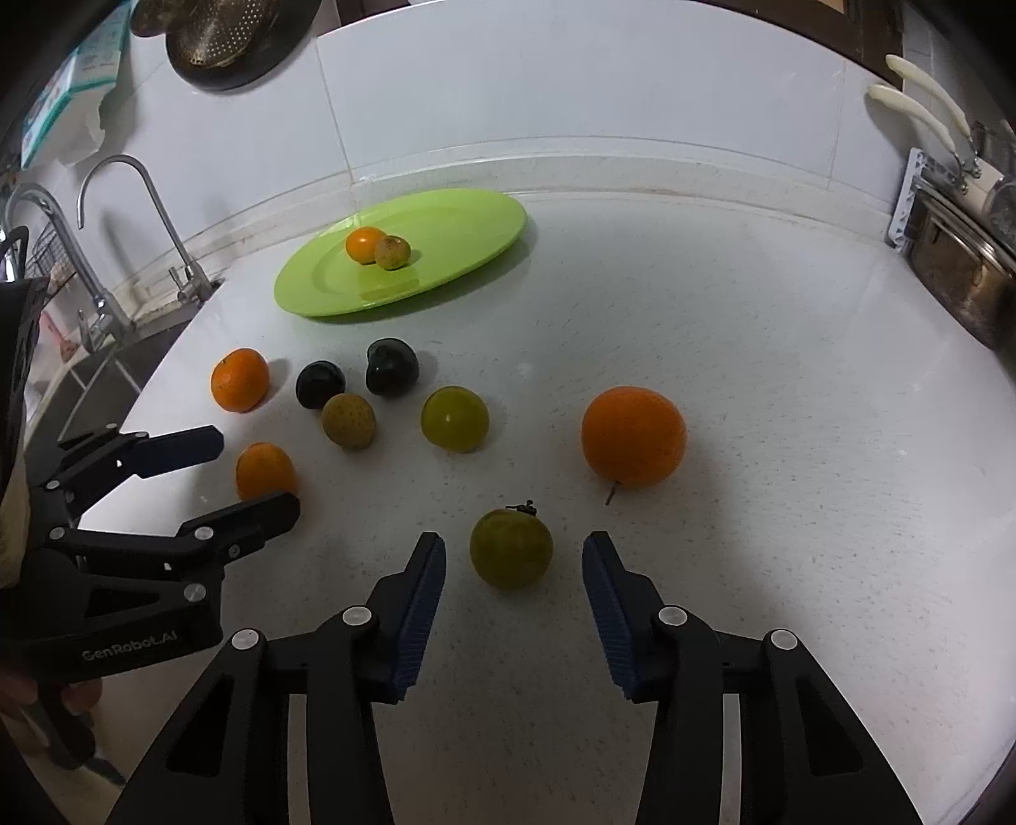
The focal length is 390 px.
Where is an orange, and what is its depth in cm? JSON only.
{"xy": [633, 431], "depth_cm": 12.7}
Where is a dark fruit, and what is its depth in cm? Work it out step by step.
Location: (393, 368)
Opposite edges: (391, 397), (394, 339)
Span in the image = sqrt((394 - 391)^2 + (397 - 339)^2) = 58 px
Actual span: about 2.9 cm
Distance from the camera = focal length * actual span / span in the image = 390 * 2.9 / 58 = 19.5 cm
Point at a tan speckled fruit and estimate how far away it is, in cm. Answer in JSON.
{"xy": [347, 416], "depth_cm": 16.4}
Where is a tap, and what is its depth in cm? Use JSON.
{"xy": [199, 287], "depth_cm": 34.7}
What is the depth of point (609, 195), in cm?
34.1
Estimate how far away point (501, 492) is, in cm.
15.7
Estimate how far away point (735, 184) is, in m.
0.316
